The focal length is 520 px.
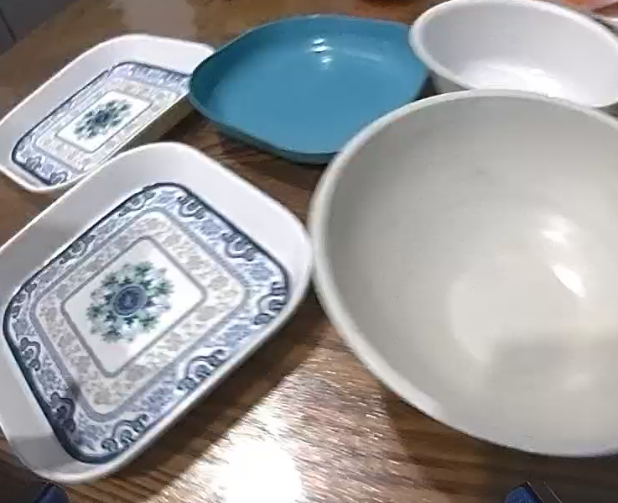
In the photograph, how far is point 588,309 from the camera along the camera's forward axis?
178 mm

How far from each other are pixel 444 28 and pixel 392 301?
0.174m

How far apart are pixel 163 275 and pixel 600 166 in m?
0.192

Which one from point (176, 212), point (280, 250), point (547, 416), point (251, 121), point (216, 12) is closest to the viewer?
point (547, 416)

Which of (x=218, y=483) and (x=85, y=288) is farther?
(x=85, y=288)

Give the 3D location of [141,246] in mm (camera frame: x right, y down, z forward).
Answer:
(-81, -4, 241)

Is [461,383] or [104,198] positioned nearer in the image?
[461,383]

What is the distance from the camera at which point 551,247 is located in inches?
7.66

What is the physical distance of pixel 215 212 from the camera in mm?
247

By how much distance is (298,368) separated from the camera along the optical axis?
0.192m

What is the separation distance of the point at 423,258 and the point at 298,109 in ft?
0.443

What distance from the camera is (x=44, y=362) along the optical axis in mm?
208

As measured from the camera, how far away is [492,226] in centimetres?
20.2

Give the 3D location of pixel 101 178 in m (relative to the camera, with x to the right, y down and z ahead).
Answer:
(-0.109, -0.041, 0.258)

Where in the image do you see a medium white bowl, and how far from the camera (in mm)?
(521, 50), 275 mm

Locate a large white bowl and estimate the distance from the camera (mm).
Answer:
(525, 264), 195 mm

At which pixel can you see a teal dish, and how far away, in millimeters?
[307,80], 304 millimeters

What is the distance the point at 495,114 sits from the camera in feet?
0.634

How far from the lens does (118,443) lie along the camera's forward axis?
179mm

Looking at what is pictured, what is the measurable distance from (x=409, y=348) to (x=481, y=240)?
0.211ft
